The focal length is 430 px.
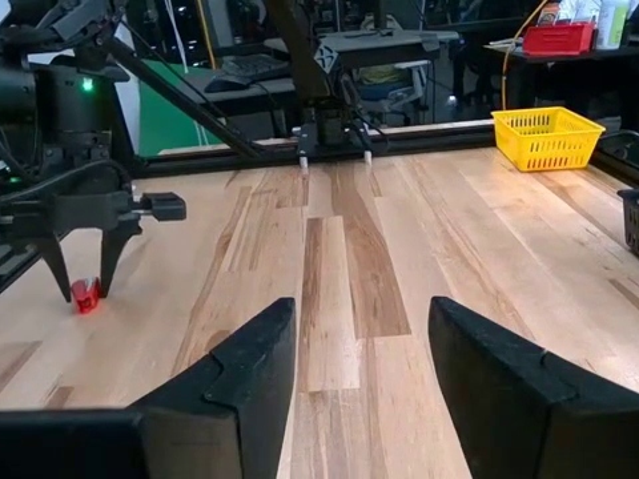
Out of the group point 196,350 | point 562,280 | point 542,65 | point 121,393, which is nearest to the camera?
point 121,393

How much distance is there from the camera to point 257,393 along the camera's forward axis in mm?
70

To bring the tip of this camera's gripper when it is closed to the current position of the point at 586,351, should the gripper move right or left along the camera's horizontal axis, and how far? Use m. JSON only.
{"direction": "right", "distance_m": 0.174}

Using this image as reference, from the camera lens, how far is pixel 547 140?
0.575 metres

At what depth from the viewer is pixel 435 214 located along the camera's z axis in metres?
0.511

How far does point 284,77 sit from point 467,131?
0.666m

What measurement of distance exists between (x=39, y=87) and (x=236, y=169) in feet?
1.340

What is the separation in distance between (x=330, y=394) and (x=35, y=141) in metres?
0.297

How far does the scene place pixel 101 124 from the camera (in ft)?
1.222

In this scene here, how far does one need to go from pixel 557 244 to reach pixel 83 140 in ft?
1.467

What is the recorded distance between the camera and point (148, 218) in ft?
1.914

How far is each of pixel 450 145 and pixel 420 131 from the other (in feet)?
0.268

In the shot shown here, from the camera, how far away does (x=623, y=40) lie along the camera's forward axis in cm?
211.9

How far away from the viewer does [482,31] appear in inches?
125.41

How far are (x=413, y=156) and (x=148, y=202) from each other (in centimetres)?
43.7

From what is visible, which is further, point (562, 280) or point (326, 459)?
point (562, 280)

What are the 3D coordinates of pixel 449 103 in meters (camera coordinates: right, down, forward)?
(1.013, -1.063, 3.352)

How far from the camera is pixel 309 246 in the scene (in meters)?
0.473

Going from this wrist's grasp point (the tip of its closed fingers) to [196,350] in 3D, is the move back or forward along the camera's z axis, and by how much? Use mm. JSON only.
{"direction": "forward", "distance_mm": 231}

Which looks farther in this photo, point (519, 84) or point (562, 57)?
point (519, 84)

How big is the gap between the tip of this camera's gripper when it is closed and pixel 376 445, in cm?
17.6

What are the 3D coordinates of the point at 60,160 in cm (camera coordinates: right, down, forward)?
(-21.4, -6.6, 36.1)

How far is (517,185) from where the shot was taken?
56.8 centimetres

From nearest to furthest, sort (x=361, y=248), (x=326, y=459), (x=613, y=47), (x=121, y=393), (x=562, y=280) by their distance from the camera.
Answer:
(x=326, y=459) < (x=121, y=393) < (x=562, y=280) < (x=361, y=248) < (x=613, y=47)

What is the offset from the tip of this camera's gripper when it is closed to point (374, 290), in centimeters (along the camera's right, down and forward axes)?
(3.7, 2.7, 27.9)

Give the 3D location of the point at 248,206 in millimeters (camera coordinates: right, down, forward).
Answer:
(-96, -44, 590)

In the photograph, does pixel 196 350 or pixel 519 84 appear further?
pixel 519 84
